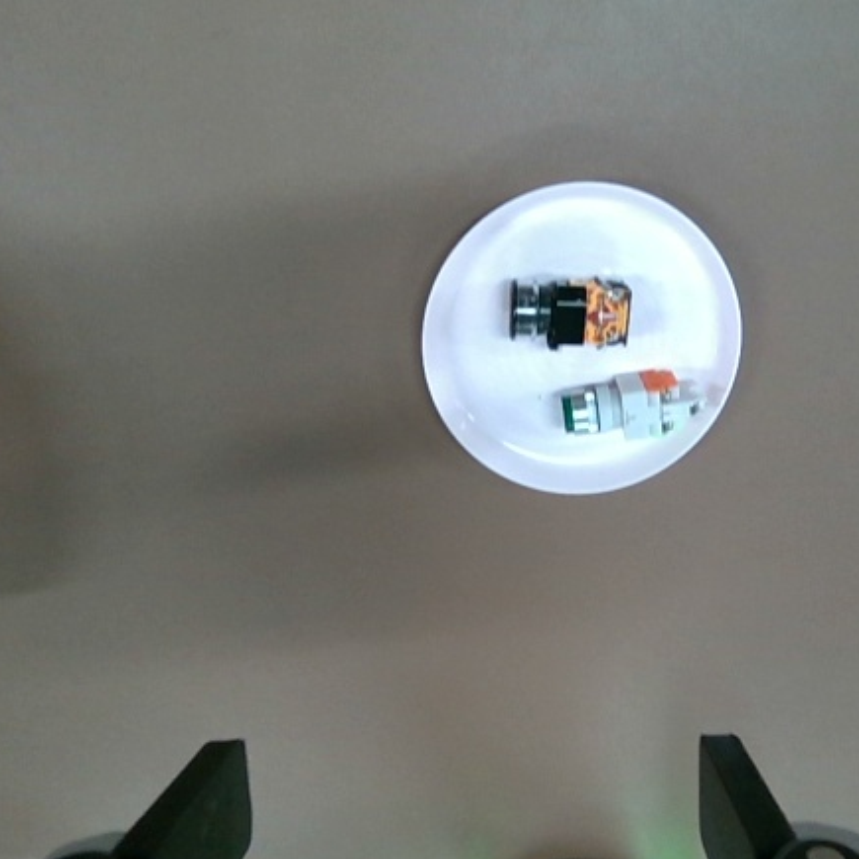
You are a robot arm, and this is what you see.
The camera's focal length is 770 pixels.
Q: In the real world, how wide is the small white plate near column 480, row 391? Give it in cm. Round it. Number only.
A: 19
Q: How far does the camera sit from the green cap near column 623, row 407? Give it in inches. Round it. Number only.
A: 17
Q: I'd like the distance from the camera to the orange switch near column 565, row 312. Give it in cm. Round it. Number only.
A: 43
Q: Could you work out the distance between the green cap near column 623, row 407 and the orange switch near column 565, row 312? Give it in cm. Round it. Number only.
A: 6
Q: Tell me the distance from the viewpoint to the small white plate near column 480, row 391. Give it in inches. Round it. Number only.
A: 18
